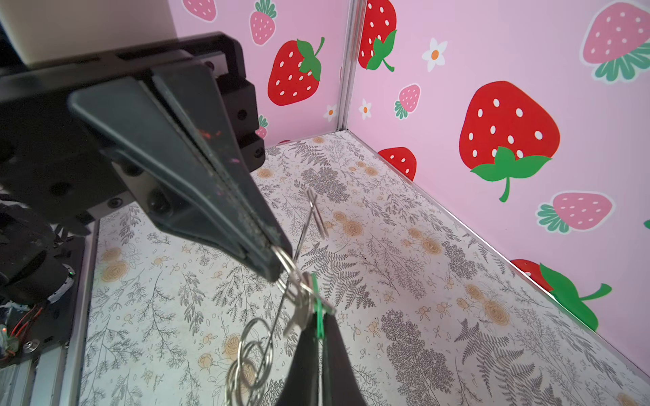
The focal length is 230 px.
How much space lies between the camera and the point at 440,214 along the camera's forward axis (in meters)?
0.56

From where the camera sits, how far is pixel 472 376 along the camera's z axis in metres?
0.33

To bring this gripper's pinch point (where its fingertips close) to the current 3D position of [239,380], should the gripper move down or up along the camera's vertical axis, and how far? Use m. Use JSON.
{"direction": "down", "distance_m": 0.175}

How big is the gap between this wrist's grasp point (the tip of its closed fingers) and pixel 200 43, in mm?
132

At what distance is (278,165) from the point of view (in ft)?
2.14

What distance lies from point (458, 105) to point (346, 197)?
0.32m

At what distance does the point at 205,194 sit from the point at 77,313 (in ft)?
1.53

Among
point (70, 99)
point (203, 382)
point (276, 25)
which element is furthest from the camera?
point (276, 25)

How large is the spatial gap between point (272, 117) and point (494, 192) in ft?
2.07

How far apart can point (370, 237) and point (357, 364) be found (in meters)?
0.23

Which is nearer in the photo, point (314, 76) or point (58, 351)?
point (58, 351)

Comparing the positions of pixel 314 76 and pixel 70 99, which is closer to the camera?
pixel 70 99

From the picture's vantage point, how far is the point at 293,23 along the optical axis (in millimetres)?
611

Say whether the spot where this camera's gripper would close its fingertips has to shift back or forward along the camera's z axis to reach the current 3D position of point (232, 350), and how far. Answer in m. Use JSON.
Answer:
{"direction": "forward", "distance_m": 0.236}

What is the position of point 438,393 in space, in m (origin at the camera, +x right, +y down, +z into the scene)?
(0.163, 0.254, 0.314)

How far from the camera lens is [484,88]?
0.46 meters

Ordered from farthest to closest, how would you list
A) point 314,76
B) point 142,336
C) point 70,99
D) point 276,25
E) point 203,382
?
1. point 314,76
2. point 276,25
3. point 142,336
4. point 203,382
5. point 70,99

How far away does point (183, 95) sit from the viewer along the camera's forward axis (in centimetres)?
8.1

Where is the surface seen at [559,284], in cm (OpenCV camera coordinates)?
(45.9, 15.7, 43.7)

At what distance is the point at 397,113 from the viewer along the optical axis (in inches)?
26.01

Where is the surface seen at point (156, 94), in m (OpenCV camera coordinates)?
(-0.060, -0.035, 0.083)

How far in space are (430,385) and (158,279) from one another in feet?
1.50

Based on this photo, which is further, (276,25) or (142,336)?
(276,25)

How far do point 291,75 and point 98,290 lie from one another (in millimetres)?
644

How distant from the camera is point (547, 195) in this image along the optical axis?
16.52 inches

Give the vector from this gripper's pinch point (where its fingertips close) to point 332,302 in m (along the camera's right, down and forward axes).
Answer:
(0.020, 0.118, 0.296)

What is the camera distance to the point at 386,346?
1.150 feet
